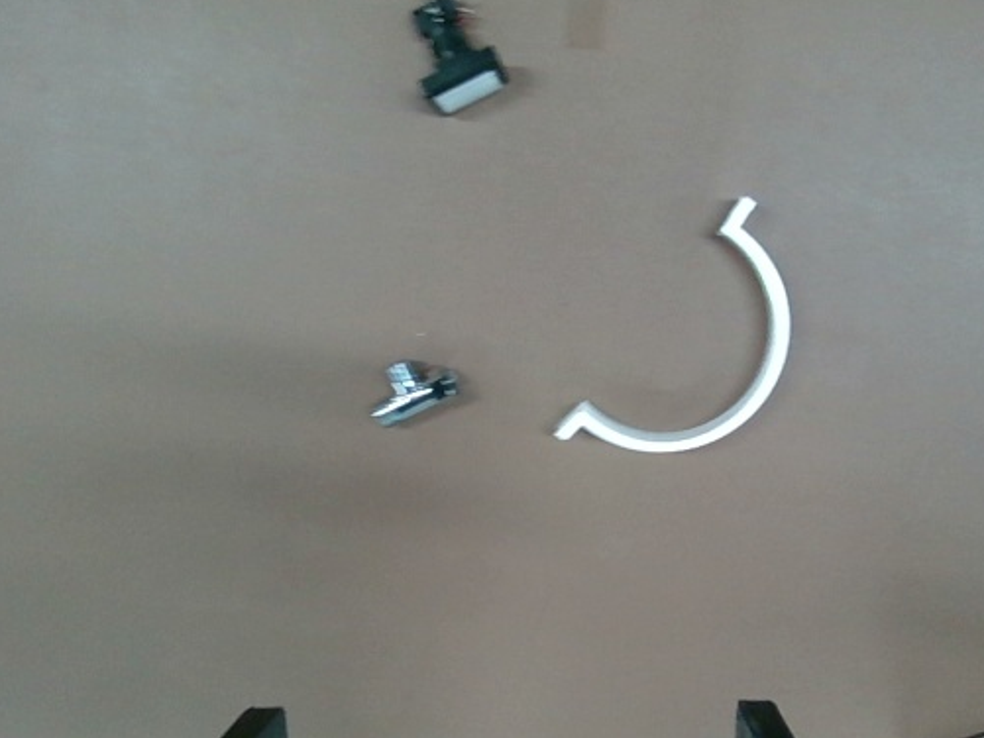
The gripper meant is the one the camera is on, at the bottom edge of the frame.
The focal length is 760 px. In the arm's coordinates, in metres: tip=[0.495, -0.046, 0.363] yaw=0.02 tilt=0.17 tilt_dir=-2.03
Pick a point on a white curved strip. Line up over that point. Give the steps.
White curved strip: at (586, 417)
Spot straight below the gripper: (590, 400)
Error right in the picture ≈ -0.002 m
Error up in the picture ≈ -0.008 m
Picture right, in the arm's axes = (cos(yaw), sin(yaw)) = (cos(0.02), sin(0.02)) = (1.000, 0.020)
Picture up, in the arm's axes = (-sin(yaw), cos(yaw)) = (-0.020, 1.000)
Move = error right × picture right + error up × picture up = -0.002 × (1.000, 0.020) + (-0.008) × (-0.020, 1.000) = (-0.002, -0.008) m
Goal = tip + move = (0.495, -0.046) + (-0.002, -0.008) = (0.493, -0.054) m
Length of the move = √((-0.002)² + (-0.008)²) = 0.008 m
Lined up already (within 0.02 m)? 0.008 < 0.02, so yes
